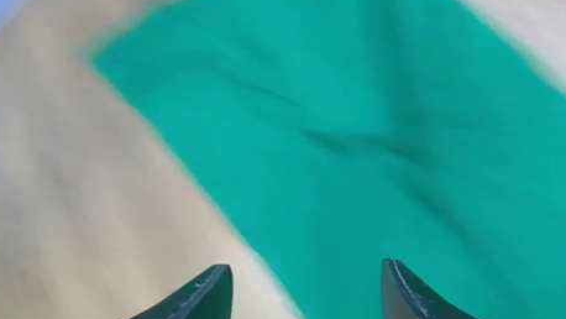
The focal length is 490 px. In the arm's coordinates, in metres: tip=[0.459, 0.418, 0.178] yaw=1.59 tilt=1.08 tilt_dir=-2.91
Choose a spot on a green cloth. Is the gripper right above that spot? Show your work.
Green cloth: pixel (360, 124)
Where the gripper would land: (407, 278)
Error right in the image ≈ -0.022 m
Error up in the image ≈ 0.091 m
Image right, in the arm's axes = (cos(yaw), sin(yaw)) = (cos(1.59), sin(1.59)) = (-0.019, 1.000)
Image up, in the arm's axes = (-sin(yaw), cos(yaw)) = (-1.000, -0.019)
Move = error right · image right + error up · image up = -0.022 · (-0.019, 1.000) + 0.091 · (-1.000, -0.019) = (-0.091, -0.024) m
Goal = tip + move = (0.459, 0.418) + (-0.091, -0.024) = (0.368, 0.394) m
Length of the move = √((-0.091)² + (-0.024)²) = 0.094 m
Lined up (within 0.02 m)? 0.094 ≥ 0.02, so no
